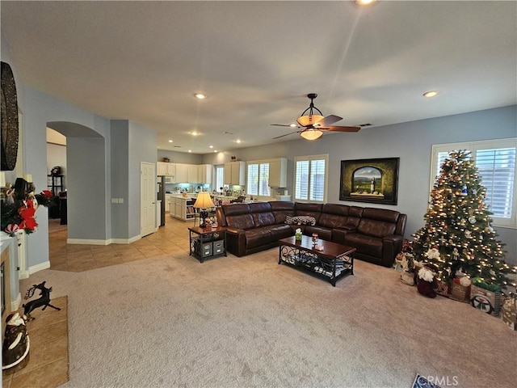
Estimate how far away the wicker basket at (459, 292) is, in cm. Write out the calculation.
Edge pixels: (451, 289), (470, 295)
True span ≈ 27.2 cm
Span in pixels = sqrt((470 - 451)^2 + (295 - 289)^2) = 20 px
Focal length ≈ 220 px
Depth = focal length * true span / span in pixels = 220 * 27.2 / 20 = 299.2 cm
